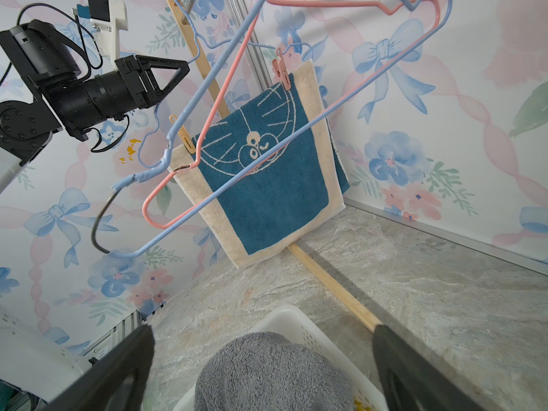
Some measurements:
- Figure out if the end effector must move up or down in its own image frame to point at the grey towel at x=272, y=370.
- down
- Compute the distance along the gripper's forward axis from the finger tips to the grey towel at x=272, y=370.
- 0.104 meters
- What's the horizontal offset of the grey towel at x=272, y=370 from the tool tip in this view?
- 0.006 meters right
